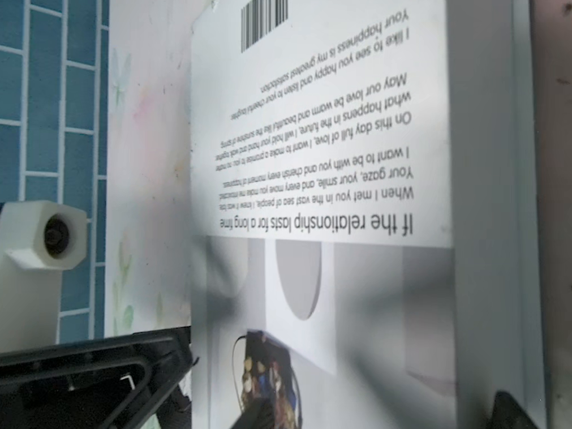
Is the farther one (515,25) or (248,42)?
(248,42)

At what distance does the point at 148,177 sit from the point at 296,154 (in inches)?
13.46

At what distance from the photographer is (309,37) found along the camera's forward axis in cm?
13.0

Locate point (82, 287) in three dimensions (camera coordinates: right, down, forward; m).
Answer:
(-0.288, 0.100, 0.662)

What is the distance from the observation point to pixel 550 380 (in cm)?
10.2

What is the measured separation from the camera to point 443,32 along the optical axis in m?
0.084

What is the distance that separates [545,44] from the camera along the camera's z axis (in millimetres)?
99

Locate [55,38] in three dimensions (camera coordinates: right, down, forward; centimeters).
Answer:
(-31.9, -24.0, 63.5)

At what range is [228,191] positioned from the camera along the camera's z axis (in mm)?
188

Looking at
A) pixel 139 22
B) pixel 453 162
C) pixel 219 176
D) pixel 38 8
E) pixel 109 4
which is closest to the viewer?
pixel 453 162

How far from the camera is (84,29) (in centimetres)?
65.1

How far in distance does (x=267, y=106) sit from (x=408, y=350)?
0.335ft

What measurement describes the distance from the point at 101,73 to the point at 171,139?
1.159 feet

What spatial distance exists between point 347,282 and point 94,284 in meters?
0.633

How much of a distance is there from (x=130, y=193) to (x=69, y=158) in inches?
7.72

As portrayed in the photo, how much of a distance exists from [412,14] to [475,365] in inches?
3.32

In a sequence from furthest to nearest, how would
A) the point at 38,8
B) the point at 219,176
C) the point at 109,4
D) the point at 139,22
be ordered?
the point at 109,4, the point at 38,8, the point at 139,22, the point at 219,176

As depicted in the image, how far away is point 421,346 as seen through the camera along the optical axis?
0.093 meters

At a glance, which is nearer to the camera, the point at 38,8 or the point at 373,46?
the point at 373,46

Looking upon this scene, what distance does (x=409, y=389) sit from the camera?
3.80 inches

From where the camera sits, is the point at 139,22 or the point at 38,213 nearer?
the point at 38,213

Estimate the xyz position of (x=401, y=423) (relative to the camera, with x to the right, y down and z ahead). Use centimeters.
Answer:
(3.1, 5.2, 9.9)

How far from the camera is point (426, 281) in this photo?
0.091 metres
